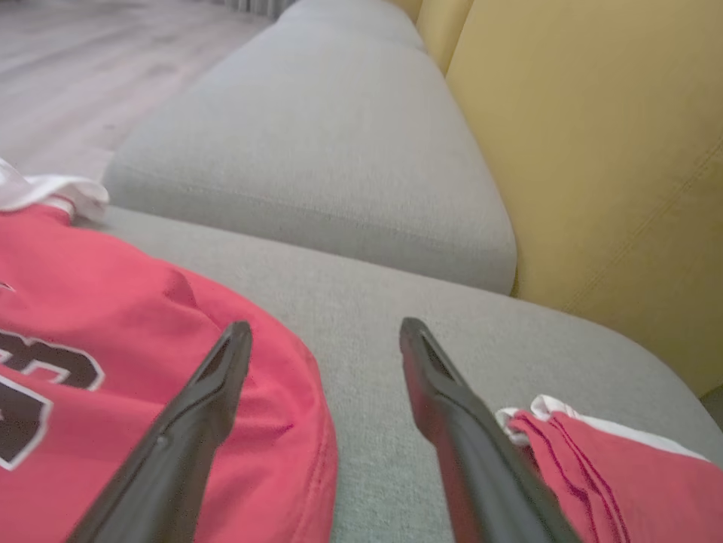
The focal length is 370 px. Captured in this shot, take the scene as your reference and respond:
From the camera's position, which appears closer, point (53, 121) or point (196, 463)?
point (196, 463)

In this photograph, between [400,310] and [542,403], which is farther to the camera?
[400,310]

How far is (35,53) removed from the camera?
1.451 meters

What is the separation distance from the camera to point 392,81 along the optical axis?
0.816m

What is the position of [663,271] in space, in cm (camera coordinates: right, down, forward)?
(30.5, 0.1, 40.3)

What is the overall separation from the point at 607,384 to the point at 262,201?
1.219 feet

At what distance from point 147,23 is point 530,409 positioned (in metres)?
2.813

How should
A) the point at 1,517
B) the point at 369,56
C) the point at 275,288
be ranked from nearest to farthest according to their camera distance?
the point at 1,517
the point at 275,288
the point at 369,56

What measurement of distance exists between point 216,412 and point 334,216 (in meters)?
0.376

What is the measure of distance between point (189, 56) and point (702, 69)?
2.072m

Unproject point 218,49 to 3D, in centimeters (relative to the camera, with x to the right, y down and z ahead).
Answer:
(-77.7, -120.9, 202.0)

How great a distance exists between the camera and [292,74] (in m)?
0.687

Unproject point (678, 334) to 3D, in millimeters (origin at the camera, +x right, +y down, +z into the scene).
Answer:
(362, 73, 449)

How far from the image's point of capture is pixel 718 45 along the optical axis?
1.156 ft

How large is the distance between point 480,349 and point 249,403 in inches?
7.01

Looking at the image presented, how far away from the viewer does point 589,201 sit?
450 millimetres

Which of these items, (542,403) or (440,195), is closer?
(542,403)

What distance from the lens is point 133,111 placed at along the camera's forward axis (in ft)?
4.091

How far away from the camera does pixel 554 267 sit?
1.579 ft

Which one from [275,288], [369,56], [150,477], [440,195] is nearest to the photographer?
[150,477]

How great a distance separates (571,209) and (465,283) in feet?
0.487

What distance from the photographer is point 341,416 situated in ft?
0.644

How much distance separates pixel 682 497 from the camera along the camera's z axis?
19.3 cm
